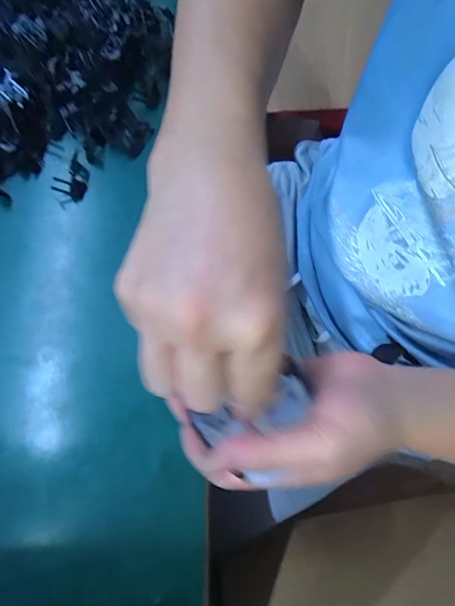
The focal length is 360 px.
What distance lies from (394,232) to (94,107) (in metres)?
0.308

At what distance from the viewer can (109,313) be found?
31.5 cm

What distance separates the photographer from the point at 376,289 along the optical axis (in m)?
0.319

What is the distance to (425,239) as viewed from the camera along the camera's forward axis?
0.285 metres

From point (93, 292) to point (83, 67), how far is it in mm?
231

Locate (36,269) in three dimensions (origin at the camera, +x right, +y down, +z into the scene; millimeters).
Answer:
(-172, -31, 324)

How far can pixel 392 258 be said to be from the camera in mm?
307

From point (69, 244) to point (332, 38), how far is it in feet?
1.479

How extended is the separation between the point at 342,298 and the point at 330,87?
14.75 inches

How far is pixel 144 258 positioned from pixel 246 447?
0.111 metres

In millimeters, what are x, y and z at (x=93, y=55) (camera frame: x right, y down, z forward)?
(-139, -257, 375)

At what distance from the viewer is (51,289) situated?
31.9 centimetres

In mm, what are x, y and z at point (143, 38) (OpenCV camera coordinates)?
(-90, -283, 386)

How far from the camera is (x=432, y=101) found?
0.227m

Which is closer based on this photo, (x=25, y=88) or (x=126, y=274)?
(x=126, y=274)

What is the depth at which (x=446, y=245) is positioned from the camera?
249 millimetres

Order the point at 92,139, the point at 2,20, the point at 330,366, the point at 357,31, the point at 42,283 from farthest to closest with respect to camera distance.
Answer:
1. the point at 357,31
2. the point at 2,20
3. the point at 92,139
4. the point at 42,283
5. the point at 330,366

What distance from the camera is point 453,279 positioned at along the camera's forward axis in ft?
0.924

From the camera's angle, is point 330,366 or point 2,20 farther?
point 2,20

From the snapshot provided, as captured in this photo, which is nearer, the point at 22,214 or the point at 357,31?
the point at 22,214

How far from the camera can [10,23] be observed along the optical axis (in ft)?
1.288

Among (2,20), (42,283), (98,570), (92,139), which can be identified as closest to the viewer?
(98,570)

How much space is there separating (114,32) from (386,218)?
1.093ft
